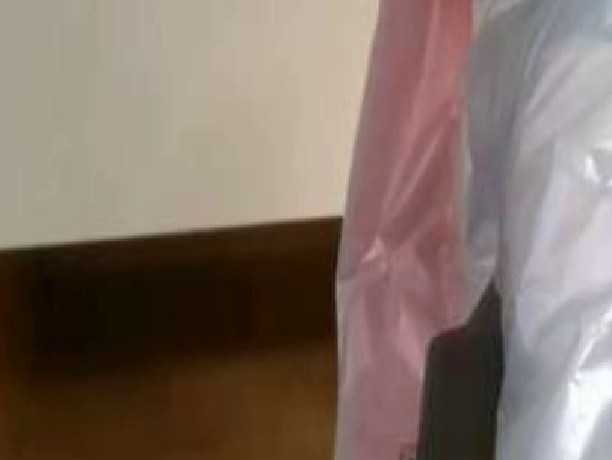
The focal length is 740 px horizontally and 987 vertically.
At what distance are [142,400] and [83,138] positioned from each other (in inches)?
11.39

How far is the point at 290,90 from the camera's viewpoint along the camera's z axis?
0.999 feet

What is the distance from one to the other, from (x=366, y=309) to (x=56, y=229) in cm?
19.4

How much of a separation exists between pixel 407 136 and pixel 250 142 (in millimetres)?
164

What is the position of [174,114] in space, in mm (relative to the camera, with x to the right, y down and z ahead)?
(-48, -33, 304)

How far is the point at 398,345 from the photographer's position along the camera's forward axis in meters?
0.15

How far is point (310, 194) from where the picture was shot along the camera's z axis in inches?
12.81

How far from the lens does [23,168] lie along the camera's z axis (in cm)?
30.6

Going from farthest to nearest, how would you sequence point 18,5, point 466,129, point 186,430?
point 186,430 → point 18,5 → point 466,129

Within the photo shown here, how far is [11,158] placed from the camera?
0.30 m

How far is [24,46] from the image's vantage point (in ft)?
0.94

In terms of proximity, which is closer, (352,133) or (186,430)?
(352,133)

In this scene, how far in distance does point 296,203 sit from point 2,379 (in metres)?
0.28

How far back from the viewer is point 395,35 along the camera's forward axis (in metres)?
0.16

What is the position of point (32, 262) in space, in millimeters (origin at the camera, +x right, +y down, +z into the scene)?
(-200, 20, 617)

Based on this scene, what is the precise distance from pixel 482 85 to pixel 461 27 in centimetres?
1.5

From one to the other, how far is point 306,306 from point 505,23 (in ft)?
1.68

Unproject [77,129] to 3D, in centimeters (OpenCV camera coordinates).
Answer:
(-8.1, -2.7, 30.2)

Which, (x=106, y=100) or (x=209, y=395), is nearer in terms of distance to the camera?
(x=106, y=100)

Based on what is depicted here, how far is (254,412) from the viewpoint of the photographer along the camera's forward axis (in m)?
0.55

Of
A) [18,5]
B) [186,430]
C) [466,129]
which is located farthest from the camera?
[186,430]

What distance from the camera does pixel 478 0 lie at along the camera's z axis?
5.59 inches

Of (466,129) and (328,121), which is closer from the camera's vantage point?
(466,129)
